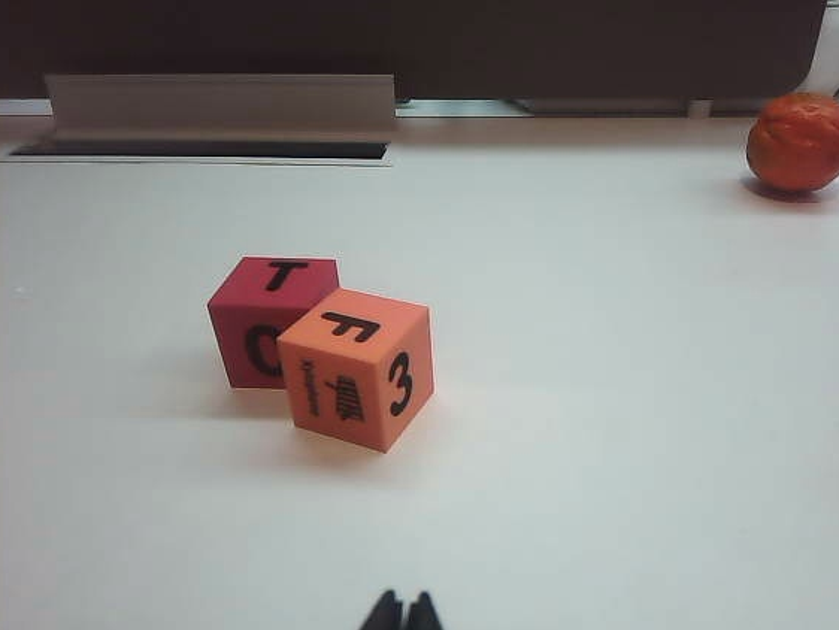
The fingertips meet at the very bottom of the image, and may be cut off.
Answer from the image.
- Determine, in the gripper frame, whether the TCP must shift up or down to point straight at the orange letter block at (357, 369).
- Down.
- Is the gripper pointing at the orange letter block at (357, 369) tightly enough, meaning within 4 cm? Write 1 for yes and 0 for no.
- 0
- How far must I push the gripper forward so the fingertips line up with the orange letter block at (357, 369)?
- About 18.0 cm.
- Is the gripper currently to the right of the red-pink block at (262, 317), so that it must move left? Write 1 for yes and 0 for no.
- 1
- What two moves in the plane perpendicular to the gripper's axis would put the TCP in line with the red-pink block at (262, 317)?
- Left 9.7 cm and down 7.3 cm.
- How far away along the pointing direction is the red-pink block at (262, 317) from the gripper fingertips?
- About 22.5 cm.
